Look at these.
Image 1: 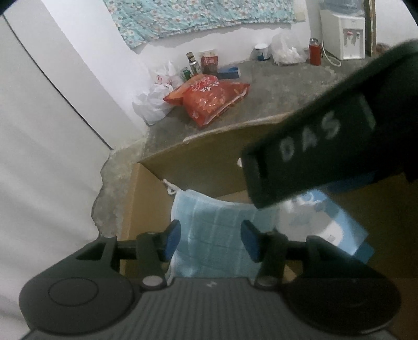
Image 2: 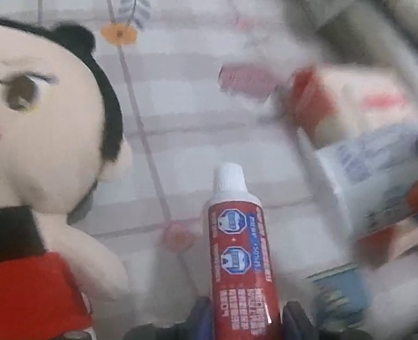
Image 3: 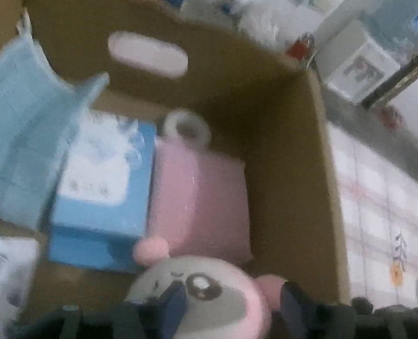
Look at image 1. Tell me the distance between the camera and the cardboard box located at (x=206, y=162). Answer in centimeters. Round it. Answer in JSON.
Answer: {"result_cm": 23}
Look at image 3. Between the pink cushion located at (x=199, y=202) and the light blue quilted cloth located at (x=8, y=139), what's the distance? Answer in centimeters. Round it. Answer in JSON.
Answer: {"result_cm": 17}
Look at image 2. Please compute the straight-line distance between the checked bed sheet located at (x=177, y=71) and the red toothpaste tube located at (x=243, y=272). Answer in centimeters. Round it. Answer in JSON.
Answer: {"result_cm": 26}
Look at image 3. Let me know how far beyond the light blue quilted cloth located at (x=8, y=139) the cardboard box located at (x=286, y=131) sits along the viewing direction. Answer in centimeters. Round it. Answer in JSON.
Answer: {"result_cm": 5}
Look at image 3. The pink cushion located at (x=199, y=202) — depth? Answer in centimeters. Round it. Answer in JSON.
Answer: {"result_cm": 27}
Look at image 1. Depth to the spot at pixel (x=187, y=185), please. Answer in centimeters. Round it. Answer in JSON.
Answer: {"result_cm": 25}
